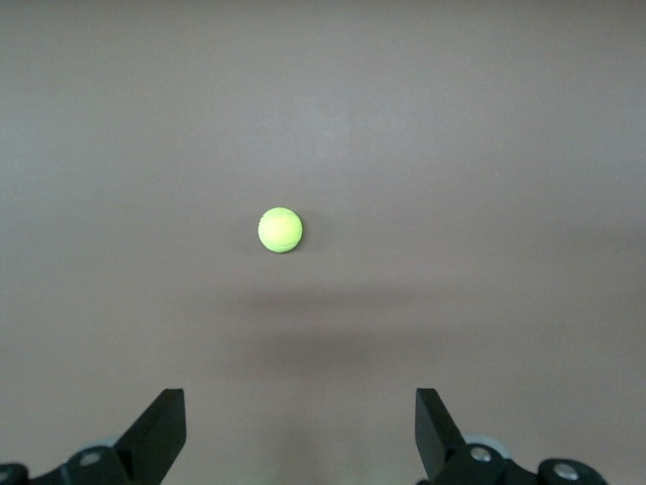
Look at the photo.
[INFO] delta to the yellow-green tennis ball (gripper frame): left 0.059 m, up 0.055 m and forward 0.415 m
